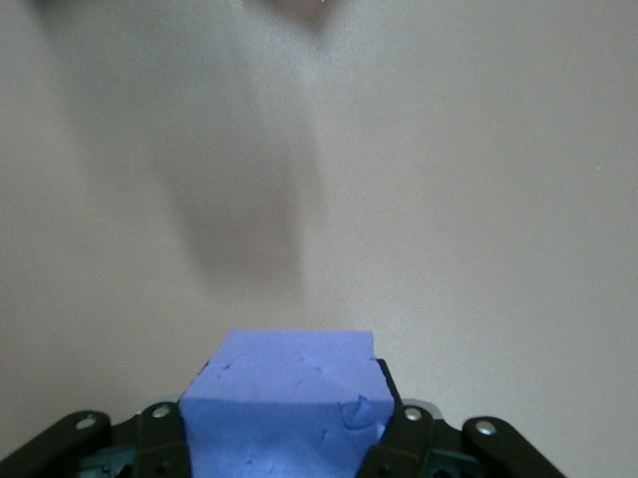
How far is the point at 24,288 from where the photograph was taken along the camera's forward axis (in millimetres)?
264

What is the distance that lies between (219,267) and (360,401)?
0.18 meters

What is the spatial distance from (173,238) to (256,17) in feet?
0.51

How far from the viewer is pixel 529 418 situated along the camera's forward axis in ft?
0.98

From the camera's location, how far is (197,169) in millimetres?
258

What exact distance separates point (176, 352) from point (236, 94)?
0.604 ft

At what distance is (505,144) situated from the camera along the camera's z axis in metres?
0.27

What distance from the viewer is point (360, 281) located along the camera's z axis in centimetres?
27.5

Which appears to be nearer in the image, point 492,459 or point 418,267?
point 492,459

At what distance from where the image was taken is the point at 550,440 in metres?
0.30

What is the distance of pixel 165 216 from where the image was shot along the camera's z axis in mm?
261

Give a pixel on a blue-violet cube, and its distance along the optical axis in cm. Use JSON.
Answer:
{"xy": [281, 402], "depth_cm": 11.3}

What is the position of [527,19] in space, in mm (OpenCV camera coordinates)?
(137, -149, 254)

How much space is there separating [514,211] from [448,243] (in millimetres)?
53

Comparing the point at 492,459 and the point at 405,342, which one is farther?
the point at 405,342

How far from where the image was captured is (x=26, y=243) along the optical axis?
10.20 inches

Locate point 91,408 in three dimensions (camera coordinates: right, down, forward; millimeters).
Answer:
(-168, 121, 279)

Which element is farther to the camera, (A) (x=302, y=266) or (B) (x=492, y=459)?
(A) (x=302, y=266)
